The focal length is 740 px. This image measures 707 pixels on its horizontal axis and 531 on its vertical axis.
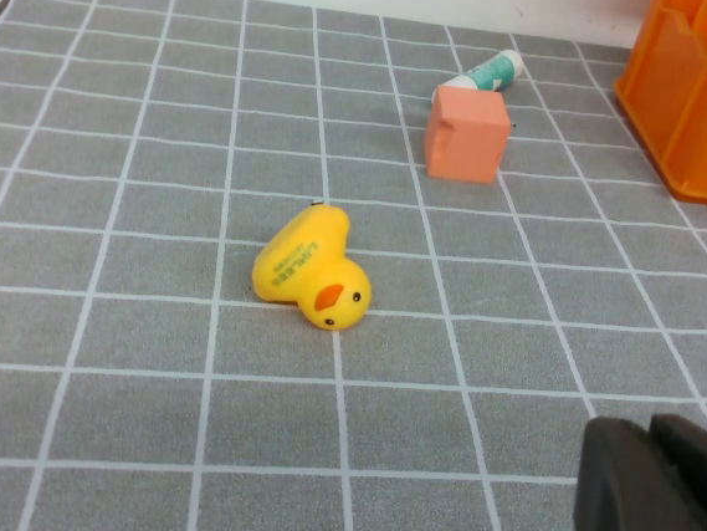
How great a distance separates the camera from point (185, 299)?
312 mm

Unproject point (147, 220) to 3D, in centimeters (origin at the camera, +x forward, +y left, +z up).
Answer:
(34.9, 9.6, 2.1)

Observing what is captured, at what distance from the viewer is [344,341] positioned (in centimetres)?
30.5

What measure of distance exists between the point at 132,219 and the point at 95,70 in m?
0.151

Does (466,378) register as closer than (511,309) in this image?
Yes

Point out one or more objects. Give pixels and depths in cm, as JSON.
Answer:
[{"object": "yellow duck", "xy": [312, 274], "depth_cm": 29.6}]

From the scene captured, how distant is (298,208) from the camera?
37.2 centimetres

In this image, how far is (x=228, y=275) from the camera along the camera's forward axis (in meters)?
0.327

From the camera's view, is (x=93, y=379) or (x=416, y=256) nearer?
(x=93, y=379)

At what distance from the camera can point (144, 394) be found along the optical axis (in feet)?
0.890

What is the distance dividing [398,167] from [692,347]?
0.576 ft

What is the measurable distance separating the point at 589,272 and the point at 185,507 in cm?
22.1

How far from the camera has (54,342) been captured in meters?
0.285

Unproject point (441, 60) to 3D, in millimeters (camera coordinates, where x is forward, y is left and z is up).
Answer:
(532, -63, 146)

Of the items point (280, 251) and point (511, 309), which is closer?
point (280, 251)

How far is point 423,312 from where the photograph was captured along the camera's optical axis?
12.74 inches

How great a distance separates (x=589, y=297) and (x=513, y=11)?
0.318 metres

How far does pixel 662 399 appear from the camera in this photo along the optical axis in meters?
0.303
